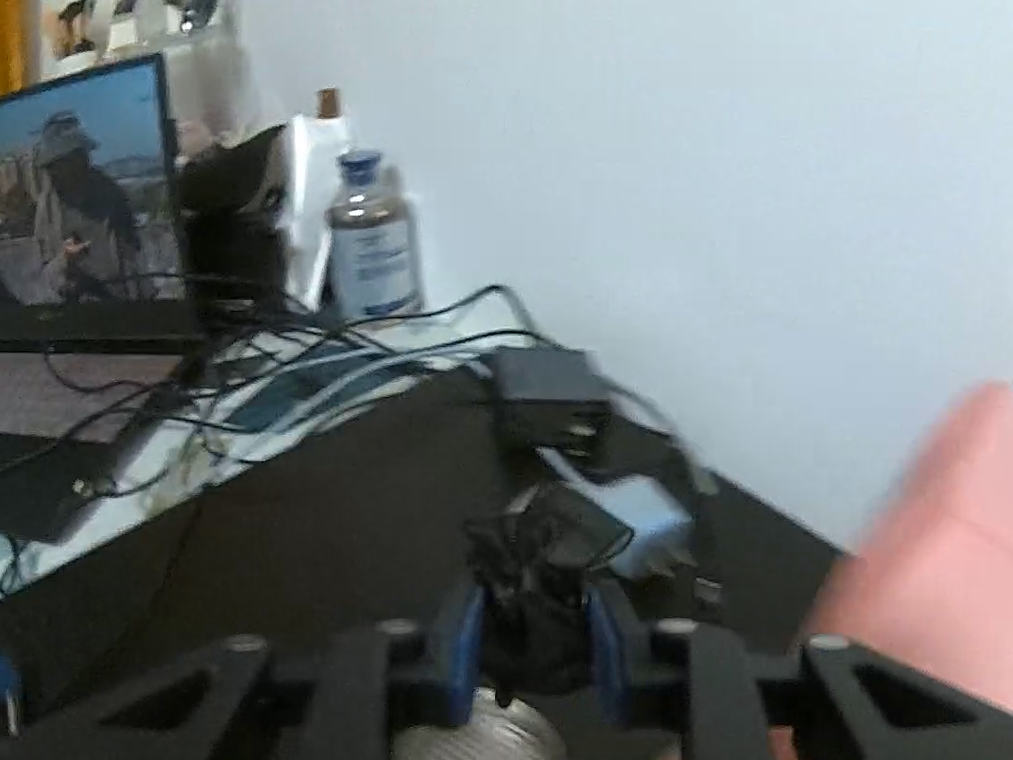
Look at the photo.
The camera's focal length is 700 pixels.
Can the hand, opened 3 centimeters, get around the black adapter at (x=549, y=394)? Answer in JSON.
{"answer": false}
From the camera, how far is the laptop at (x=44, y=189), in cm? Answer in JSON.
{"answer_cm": 47.7}
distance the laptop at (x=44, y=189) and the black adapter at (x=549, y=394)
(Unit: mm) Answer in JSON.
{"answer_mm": 485}
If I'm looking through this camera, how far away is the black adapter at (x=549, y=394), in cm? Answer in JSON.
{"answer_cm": 37.5}
